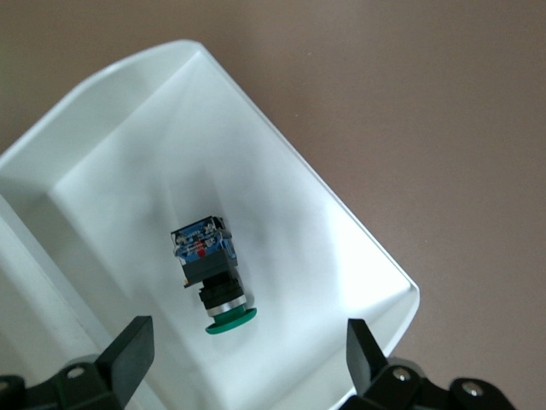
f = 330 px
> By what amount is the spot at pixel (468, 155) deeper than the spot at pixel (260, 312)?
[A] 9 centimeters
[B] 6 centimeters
B
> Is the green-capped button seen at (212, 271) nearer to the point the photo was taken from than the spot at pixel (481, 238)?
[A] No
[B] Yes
B
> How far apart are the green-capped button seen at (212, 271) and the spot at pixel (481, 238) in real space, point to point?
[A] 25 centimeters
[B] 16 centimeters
A
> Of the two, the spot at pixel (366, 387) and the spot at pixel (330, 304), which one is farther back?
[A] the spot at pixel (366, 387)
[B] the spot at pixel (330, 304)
B
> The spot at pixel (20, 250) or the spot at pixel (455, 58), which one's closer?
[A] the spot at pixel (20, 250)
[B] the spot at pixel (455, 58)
A
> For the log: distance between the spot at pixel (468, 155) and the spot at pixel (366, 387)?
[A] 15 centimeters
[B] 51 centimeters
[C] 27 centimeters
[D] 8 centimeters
C
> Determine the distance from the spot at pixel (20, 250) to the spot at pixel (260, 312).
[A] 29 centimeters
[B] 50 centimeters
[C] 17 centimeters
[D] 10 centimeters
C
